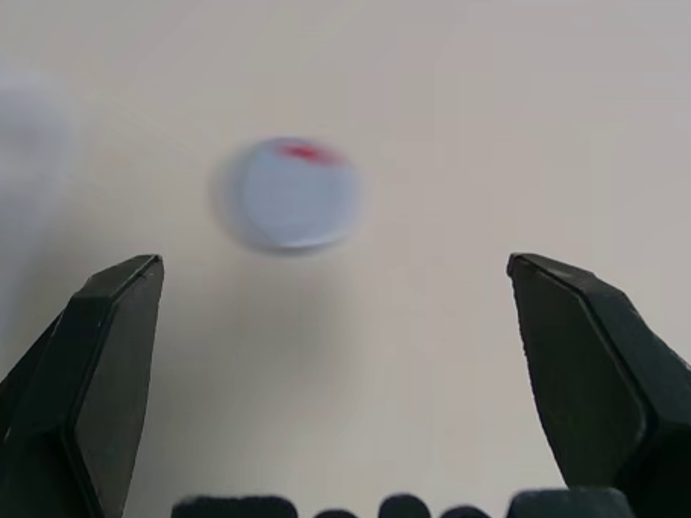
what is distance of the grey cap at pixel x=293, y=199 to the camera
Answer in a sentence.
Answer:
Along the camera's viewing axis, the grey cap at pixel x=293, y=199 is 233mm out.
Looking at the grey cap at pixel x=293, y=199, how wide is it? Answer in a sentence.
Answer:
The real-world width of the grey cap at pixel x=293, y=199 is close to 49mm.
